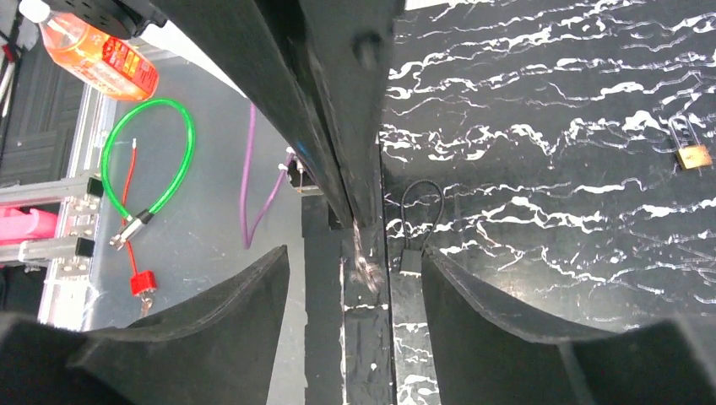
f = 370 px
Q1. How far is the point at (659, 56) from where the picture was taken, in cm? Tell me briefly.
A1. The point at (659, 56) appears at a camera distance of 50.6 centimetres.

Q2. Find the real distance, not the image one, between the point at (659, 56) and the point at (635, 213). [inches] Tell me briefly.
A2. Measured point to point, the point at (659, 56) and the point at (635, 213) are 9.2 inches apart.

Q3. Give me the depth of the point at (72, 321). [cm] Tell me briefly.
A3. The distance from the camera to the point at (72, 321) is 59.5 centimetres.

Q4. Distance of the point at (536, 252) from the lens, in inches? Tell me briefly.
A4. In camera coordinates, the point at (536, 252) has a depth of 18.6 inches.

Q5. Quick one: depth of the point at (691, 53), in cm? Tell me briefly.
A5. From the lens, the point at (691, 53) is about 49.8 centimetres away.

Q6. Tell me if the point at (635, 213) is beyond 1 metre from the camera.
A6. Nope

